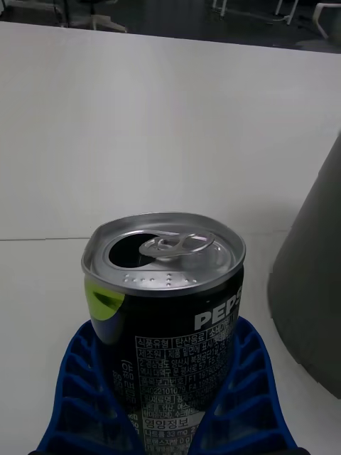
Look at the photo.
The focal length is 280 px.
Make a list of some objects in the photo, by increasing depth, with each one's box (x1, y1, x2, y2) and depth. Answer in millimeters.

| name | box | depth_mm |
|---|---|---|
| dark gray bin | [268, 136, 341, 398] | 184 |
| office chair | [70, 0, 128, 33] | 2822 |
| office chair | [212, 0, 292, 24] | 3752 |

